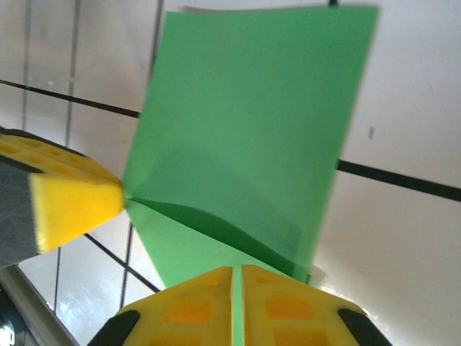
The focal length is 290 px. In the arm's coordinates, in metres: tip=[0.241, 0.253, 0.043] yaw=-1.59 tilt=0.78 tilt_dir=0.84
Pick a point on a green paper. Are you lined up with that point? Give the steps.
Green paper: at (233, 160)
Where the gripper would land if lowered straight down: (282, 258)
Offset right in the picture: about -0.024 m
Offset up in the picture: about 0.042 m
Picture right, in the arm's axes = (cos(yaw), sin(yaw)) = (cos(-1.59), sin(-1.59)) = (-0.019, -1.000)
Picture up, in the arm's axes = (-sin(yaw), cos(yaw)) = (1.000, -0.019)
Move = offset right * picture right + offset up * picture up = -0.024 * (-0.019, -1.000) + 0.042 * (1.000, -0.019) = (0.042, 0.023) m
Goal = tip + move = (0.241, 0.253) + (0.042, 0.023) = (0.283, 0.276) m
Distance to move = sqrt(0.042^2 + 0.023^2) = 0.048 m
Lined up (within 0.02 m)? 0.048 >= 0.02, so no
